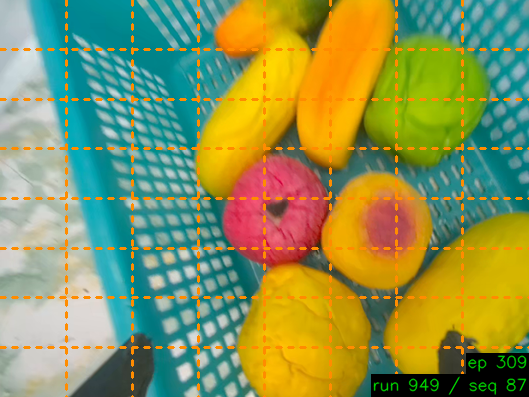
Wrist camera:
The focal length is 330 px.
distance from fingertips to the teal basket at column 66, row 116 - 161 mm
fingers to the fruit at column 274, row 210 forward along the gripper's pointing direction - 100 mm
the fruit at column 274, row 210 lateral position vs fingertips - 8 mm to the left
